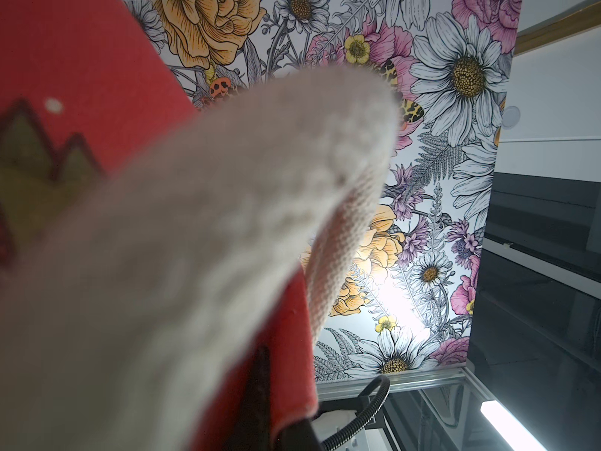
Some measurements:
Tell me the distance from the viewpoint to the spot at (x=408, y=84).
A: 291.2 centimeters B: 137.9 centimeters C: 65.3 centimeters D: 30.9 centimeters
Answer:
C: 65.3 centimeters
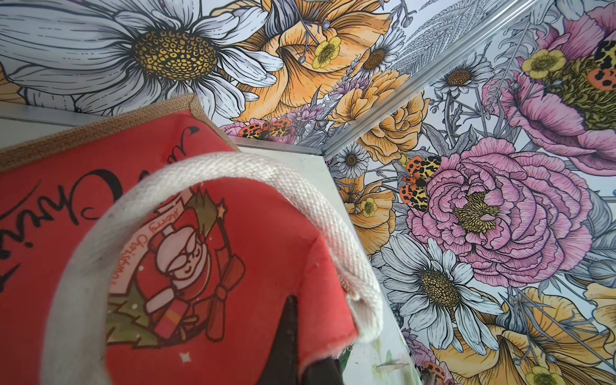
Tell me the distance from the viewpoint to the spot at (x=383, y=33).
A: 87.8 centimeters B: 43.0 centimeters
Answer:
B: 43.0 centimeters
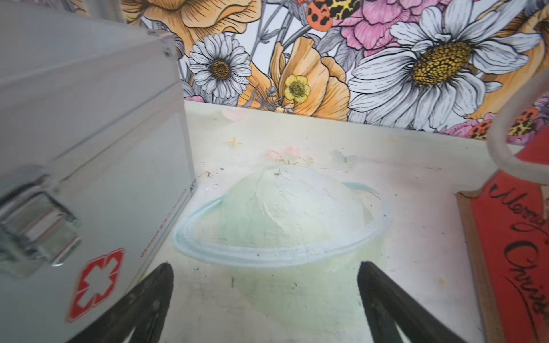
Tell me the distance from the viewpoint to the spot at (x=489, y=196).
A: 25.3 centimeters B: 39.2 centimeters C: 61.0 centimeters D: 94.7 centimeters
Answer:
A: 25.3 centimeters
